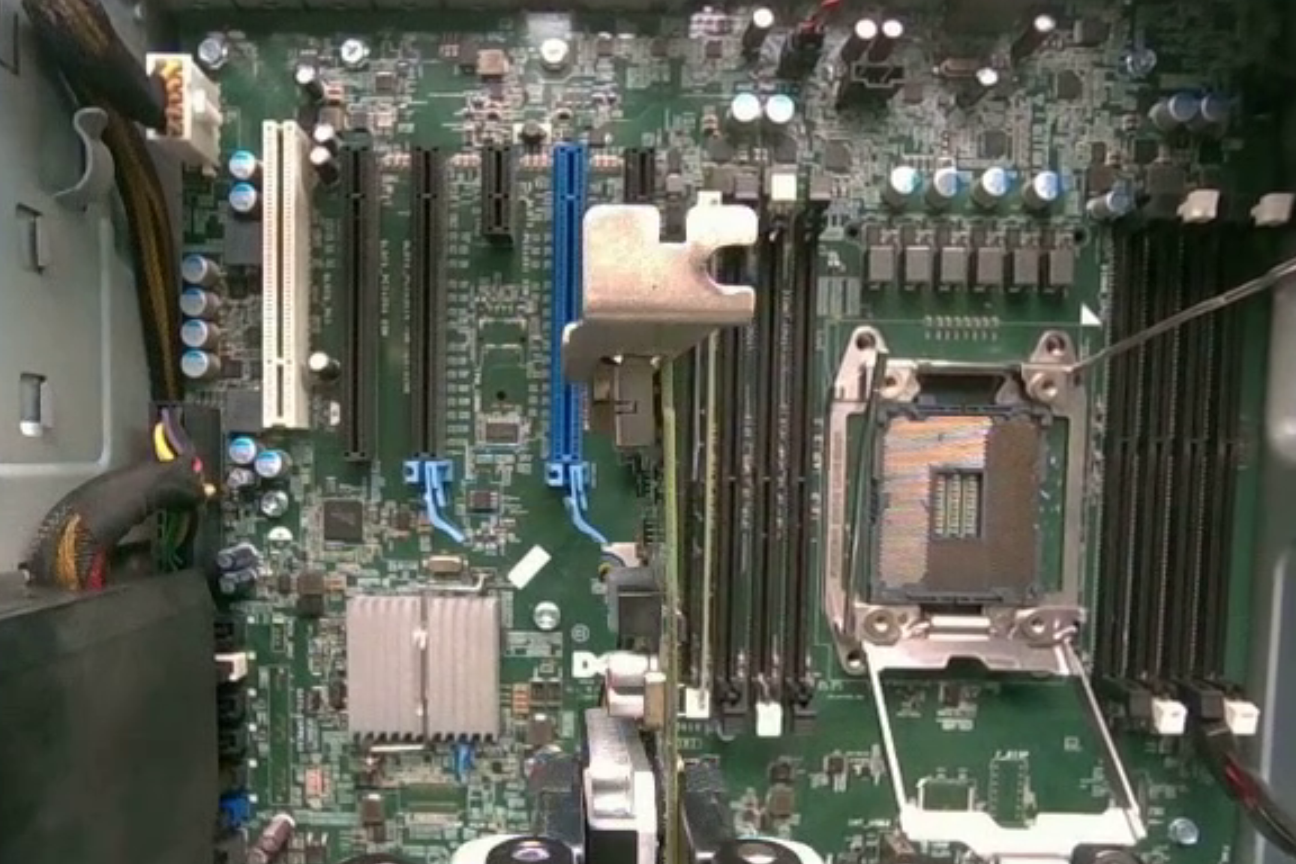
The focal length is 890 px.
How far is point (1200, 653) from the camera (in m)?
0.260
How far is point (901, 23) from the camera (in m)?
0.254
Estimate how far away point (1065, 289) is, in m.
0.257
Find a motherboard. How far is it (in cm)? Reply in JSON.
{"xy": [885, 556], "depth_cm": 26.2}
